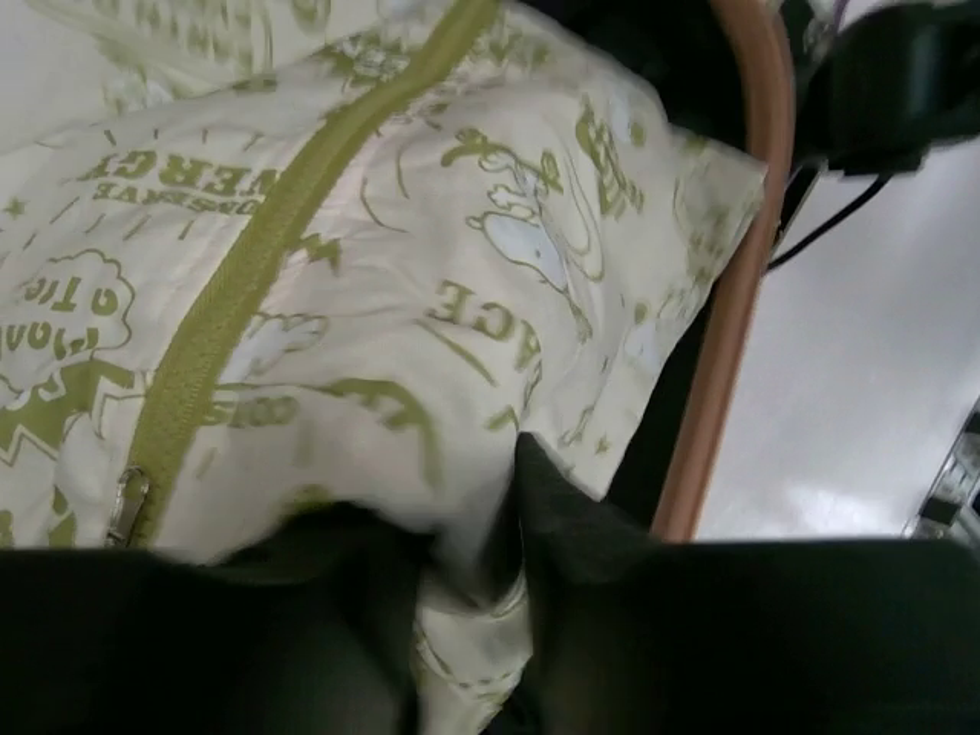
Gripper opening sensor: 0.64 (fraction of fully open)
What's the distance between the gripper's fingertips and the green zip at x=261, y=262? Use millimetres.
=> 68mm
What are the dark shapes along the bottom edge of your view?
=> They are the dark fingers of your gripper.
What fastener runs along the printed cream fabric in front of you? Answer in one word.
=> Zip
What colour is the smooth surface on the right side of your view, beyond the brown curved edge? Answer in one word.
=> White
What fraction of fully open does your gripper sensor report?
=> 0.64 of fully open
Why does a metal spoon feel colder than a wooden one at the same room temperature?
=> Metal conducts heat away from your skin faster than wood does.
